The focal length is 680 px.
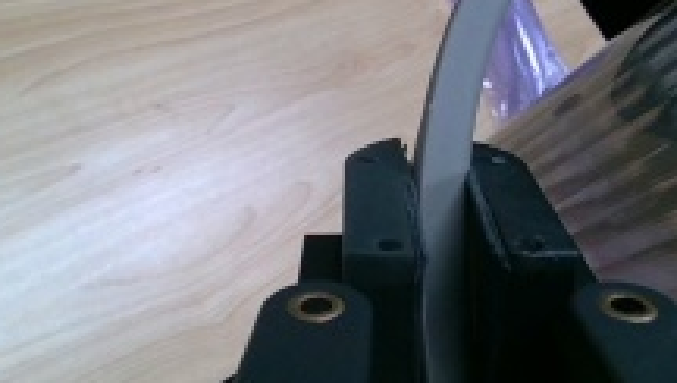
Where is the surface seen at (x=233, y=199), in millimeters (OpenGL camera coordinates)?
(-59, -4, -386)

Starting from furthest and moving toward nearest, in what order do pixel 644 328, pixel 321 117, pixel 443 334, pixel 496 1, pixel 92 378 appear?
pixel 321 117 > pixel 92 378 > pixel 496 1 > pixel 443 334 > pixel 644 328

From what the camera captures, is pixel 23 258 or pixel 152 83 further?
pixel 152 83

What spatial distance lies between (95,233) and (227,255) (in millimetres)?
68

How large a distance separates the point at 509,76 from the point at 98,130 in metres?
0.323

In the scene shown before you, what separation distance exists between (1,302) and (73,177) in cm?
7.0

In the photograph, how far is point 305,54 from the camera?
1.477ft

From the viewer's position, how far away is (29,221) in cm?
33.0

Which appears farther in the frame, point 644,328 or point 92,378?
point 92,378

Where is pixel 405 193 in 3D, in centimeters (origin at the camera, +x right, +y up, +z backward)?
(0.9, 0.0, -9.0)

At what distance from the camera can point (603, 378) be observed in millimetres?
63

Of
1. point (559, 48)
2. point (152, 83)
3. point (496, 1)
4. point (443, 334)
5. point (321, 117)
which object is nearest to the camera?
point (443, 334)

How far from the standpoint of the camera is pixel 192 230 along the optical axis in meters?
0.368

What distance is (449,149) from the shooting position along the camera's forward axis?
0.095 metres

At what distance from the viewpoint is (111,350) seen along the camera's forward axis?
327 mm

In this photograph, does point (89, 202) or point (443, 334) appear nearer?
point (443, 334)

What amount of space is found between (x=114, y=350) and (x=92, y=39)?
0.171 metres

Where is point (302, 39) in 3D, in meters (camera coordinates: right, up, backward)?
(-0.024, 0.103, -0.455)

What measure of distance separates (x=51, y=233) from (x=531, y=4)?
1.446 feet

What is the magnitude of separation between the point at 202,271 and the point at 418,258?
294 millimetres

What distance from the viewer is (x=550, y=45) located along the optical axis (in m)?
0.583

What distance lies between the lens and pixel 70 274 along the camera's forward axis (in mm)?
330

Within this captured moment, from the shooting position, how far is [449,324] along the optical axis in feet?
0.288
